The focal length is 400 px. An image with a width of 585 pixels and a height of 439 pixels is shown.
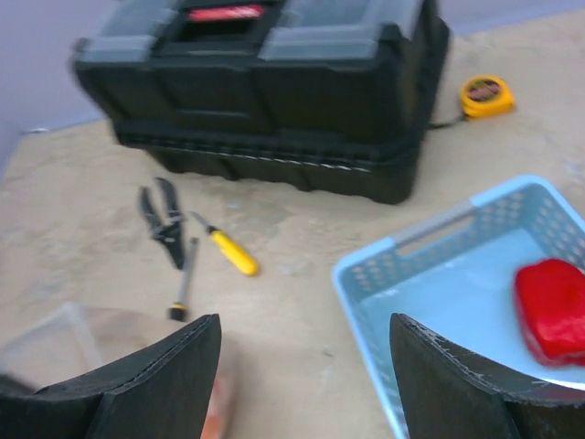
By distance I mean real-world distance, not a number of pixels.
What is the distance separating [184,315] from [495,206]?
1.223 ft

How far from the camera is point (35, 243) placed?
658mm

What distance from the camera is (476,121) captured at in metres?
0.491

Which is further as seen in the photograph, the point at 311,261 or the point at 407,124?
the point at 311,261

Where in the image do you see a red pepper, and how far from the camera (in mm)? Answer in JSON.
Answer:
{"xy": [569, 311], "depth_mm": 303}

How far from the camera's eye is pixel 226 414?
1.359ft

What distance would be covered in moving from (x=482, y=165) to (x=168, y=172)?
45.3cm

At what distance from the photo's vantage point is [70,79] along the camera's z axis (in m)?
0.724

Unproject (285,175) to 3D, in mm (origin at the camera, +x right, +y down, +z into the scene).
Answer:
(-8, -56, 507)

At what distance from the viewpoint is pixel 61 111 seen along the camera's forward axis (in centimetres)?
80.0

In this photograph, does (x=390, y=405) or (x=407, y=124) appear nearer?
(x=390, y=405)

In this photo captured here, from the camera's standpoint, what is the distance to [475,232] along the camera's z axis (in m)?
0.383

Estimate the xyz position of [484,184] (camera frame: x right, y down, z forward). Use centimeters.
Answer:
(22.2, -4.1, 44.9)

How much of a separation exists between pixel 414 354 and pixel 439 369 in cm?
2.0

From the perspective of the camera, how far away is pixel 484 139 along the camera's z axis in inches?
18.69

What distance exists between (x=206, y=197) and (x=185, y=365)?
493 millimetres

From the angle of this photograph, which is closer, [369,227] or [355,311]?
[355,311]

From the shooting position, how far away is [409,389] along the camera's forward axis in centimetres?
11.5
